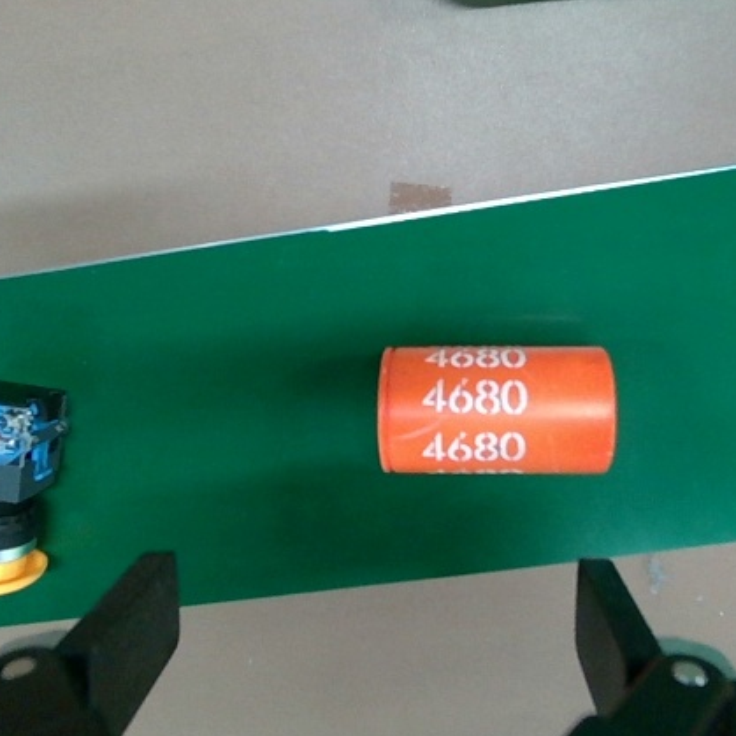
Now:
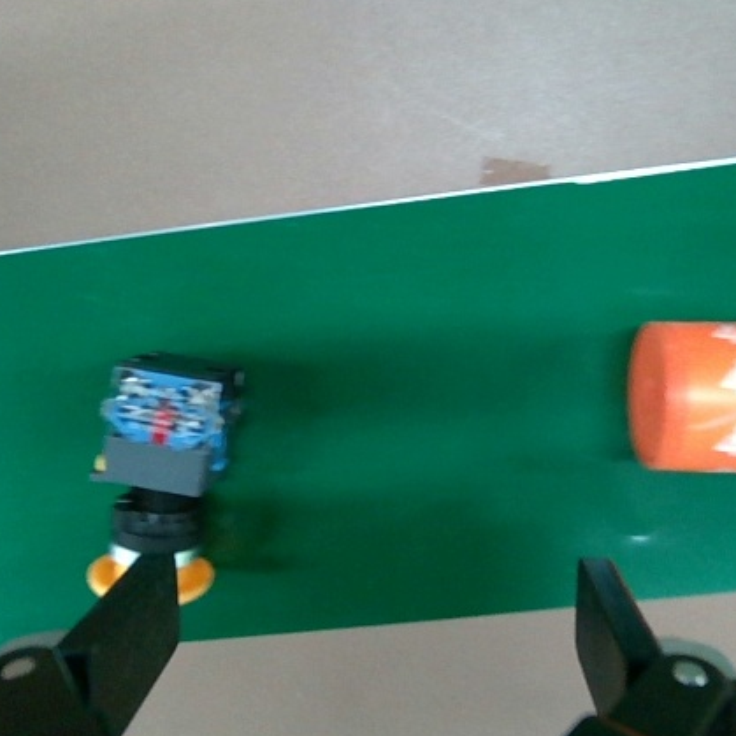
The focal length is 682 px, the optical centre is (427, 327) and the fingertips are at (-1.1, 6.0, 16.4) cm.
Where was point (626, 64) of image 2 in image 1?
[514, 96]
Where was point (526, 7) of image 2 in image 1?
[423, 48]
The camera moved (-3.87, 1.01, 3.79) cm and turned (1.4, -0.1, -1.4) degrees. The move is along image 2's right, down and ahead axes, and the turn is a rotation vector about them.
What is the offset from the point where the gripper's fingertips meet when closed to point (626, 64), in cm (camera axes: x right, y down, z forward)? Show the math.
Same point in image 1: (514, 96)
Lens distortion: small
Corrected for the turn = (514, 96) rotated by (-1.4, 0.1, 1.4) degrees = (520, 117)
Disparity in x = 520 - 626 = -106 px
Pixels from centre = 520 - 427 = 93 px
Depth = (focal length * move right - pixels from centre * move ahead) / disparity = (682 * (-3.87) - 93 * 3.79) / (-106) = (-2639.34 - 352.47) / (-106) = -2991.81 / (-106) = 28.2 cm
Right of the camera = (x - centre x) * depth / focal length = (626 - 427) * 28.2 / 682 = 8.2 cm
Down from the camera = (y - centre y) * depth / focal length = (64 - 327) * 28.2 / 682 = -10.9 cm
From the fingertips = (right, down, depth) - fingertips = (8.2, -10.9, 28.2) - (-1.1, 6.0, 16.4) = (9.3, -16.9, 11.8) cm
Between the fingers? no
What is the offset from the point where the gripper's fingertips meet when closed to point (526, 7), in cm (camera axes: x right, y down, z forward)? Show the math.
Same point in image 1: (423, 48)
Lens distortion: small
Corrected for the turn = (423, 48) rotated by (-1.4, 0.1, 1.4) degrees = (431, 67)
Disparity in x = 431 - 526 = -95 px
Pixels from centre = 431 - 427 = 4 px
Depth = (focal length * move right - pixels from centre * move ahead) / disparity = (682 * (-3.87) - 4 * 3.79) / (-95) = (-2639.34 - 15.16) / (-95) = -2654.5 / (-95) = 27.9 cm
Right of the camera = (x - centre x) * depth / focal length = (526 - 427) * 27.9 / 682 = 4.0 cm
Down from the camera = (y - centre y) * depth / focal length = (7 - 327) * 27.9 / 682 = -13.1 cm
From the fingertips = (right, down, depth) - fingertips = (4.0, -13.1, 27.9) - (-1.1, 6.0, 16.4) = (5.1, -19.1, 11.5) cm
Between the fingers? no
